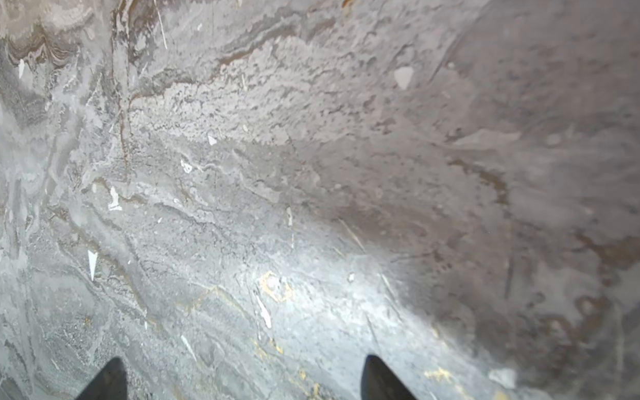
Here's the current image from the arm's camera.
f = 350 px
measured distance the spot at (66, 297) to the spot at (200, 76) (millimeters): 188
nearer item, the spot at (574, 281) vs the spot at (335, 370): spot at (574, 281)
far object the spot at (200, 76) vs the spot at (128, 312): spot at (128, 312)
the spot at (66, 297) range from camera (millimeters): 216
